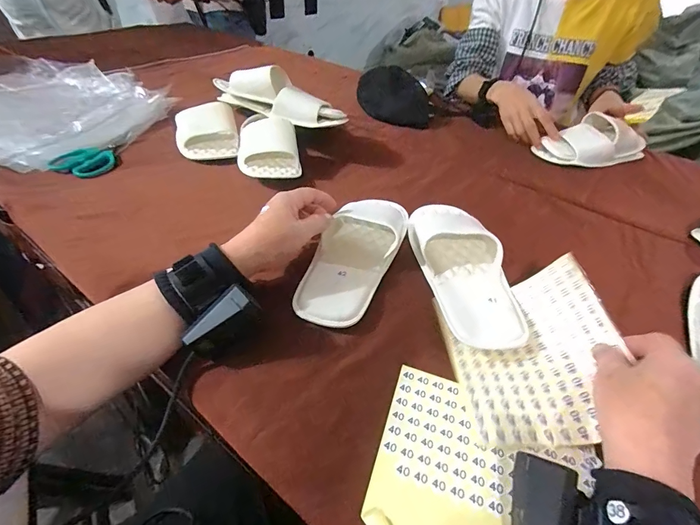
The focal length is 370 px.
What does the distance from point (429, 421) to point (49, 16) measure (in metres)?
2.57

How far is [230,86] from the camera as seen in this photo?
639 millimetres

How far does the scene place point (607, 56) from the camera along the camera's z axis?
2.948ft

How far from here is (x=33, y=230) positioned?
1.598 feet

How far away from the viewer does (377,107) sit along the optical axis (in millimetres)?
837

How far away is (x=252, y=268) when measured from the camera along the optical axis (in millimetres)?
382

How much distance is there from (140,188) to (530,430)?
23.88 inches

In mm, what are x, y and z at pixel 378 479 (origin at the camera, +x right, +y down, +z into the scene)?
(21, 163, 276)

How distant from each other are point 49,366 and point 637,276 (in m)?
0.67

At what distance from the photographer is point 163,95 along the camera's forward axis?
78.6 cm

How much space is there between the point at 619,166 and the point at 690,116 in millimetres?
1582

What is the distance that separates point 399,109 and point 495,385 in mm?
680

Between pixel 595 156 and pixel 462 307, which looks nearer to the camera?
pixel 462 307

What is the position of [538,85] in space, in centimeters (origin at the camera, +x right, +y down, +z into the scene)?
(47.6, -44.7, 92.9)

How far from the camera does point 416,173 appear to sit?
664 mm

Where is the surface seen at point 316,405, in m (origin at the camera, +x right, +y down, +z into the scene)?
(-0.030, 0.126, 0.325)

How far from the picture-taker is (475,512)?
267 mm

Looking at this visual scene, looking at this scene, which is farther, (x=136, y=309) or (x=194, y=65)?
(x=194, y=65)

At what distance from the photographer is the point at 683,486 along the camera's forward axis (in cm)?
22.4

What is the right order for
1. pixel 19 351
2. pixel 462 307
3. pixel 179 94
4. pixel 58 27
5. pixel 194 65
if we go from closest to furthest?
pixel 19 351 → pixel 462 307 → pixel 179 94 → pixel 194 65 → pixel 58 27

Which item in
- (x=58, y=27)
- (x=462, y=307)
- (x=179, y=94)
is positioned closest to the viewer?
(x=462, y=307)

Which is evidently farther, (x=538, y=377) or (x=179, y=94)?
(x=179, y=94)

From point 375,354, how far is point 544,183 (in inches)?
20.48
